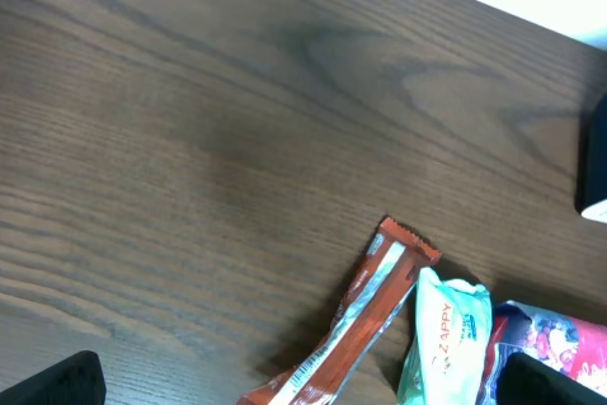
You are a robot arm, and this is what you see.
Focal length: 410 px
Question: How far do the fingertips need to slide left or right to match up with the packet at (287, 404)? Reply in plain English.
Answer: 0.7 cm left, roughly.

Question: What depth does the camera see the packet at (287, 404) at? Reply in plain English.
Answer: Its depth is about 25.4 cm.

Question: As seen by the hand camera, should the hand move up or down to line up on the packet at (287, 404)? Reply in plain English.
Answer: Should be down.

